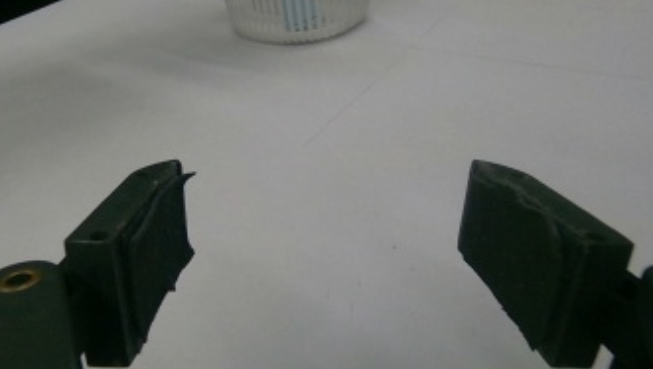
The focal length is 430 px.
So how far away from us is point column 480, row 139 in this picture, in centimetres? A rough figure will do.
Approximately 23 centimetres.
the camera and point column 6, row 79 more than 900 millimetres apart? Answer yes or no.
No.
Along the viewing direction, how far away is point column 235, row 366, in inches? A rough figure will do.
Approximately 6 inches.
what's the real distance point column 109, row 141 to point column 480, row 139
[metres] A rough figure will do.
Approximately 0.22 metres.
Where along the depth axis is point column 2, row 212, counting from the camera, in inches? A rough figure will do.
Approximately 9 inches.
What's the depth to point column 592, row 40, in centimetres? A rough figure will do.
Approximately 29 centimetres.
